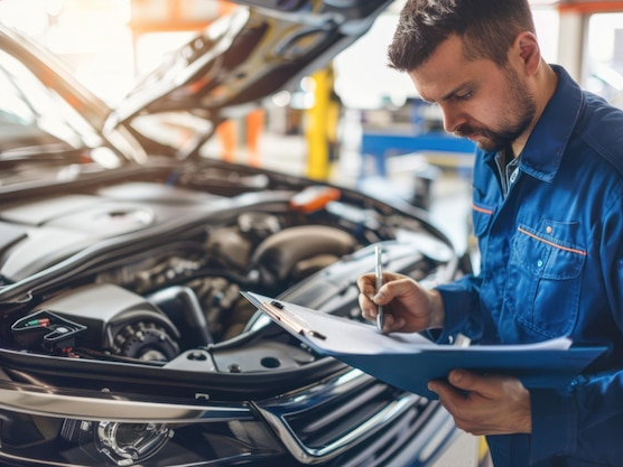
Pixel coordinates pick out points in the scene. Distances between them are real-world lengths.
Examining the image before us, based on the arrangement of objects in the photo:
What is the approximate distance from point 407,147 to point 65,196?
5.57 metres

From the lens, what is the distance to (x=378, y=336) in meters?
1.04

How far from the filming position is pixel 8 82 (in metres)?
2.08

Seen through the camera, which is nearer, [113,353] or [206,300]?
[113,353]

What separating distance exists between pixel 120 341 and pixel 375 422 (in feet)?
1.92

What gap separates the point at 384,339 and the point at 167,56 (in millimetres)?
1748

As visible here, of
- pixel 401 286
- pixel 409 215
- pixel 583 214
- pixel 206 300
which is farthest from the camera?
pixel 409 215

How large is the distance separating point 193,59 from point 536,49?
58.5 inches

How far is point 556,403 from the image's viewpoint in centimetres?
92

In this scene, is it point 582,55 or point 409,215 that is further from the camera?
point 582,55

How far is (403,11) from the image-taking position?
110 centimetres

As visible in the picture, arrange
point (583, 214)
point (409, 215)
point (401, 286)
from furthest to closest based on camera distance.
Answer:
point (409, 215) → point (401, 286) → point (583, 214)

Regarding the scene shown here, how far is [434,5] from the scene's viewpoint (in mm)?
1025

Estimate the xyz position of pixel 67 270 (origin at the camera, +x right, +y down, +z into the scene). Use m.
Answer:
(-0.56, 0.08, 1.37)

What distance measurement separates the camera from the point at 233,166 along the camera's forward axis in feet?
9.00

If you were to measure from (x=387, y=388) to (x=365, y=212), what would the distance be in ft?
3.75

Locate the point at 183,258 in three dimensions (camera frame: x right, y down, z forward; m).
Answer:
(-0.40, 0.08, 1.86)

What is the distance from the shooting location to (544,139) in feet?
3.50

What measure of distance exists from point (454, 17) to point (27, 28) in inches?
80.8

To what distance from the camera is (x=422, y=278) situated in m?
1.86

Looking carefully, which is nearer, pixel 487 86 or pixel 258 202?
pixel 487 86

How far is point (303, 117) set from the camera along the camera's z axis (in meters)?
12.4

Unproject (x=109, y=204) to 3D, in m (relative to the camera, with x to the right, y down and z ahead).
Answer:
(-0.67, -0.10, 2.00)
